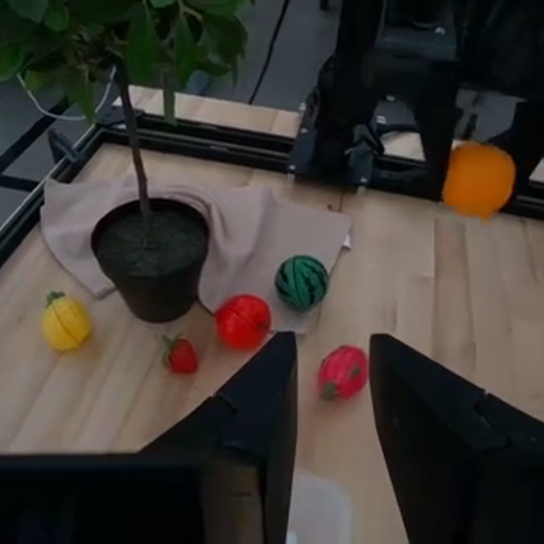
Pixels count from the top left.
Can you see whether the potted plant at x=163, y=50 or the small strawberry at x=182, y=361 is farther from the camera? The small strawberry is farther.
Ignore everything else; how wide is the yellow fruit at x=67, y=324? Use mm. 44 millimeters wide.
